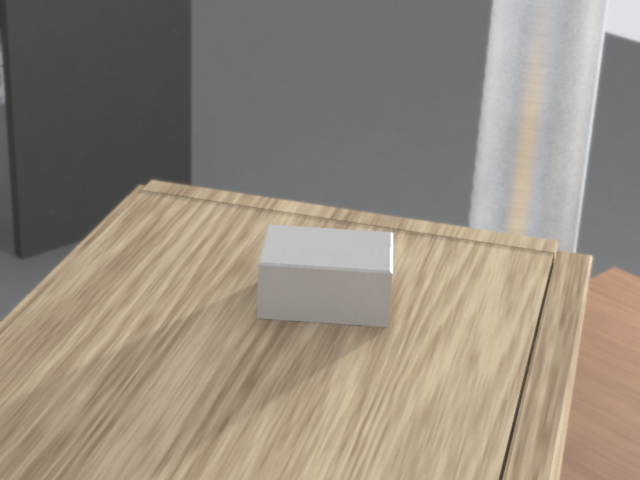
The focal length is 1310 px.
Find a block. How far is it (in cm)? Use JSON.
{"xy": [325, 276], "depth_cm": 44.6}
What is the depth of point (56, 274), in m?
0.479
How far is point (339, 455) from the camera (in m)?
0.385
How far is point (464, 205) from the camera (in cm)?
405.7
